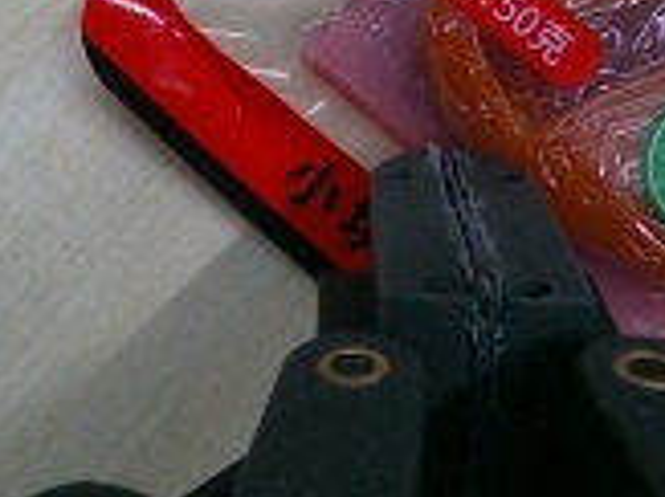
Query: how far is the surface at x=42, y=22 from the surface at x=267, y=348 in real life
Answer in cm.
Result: About 5.2 cm.
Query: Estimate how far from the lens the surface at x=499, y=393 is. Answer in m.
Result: About 0.074 m.
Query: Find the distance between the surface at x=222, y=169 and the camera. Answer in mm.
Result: About 112 mm.
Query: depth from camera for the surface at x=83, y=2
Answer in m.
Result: About 0.117 m.
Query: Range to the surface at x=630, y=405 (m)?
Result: About 0.064 m.
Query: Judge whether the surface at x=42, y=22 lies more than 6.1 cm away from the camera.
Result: Yes.
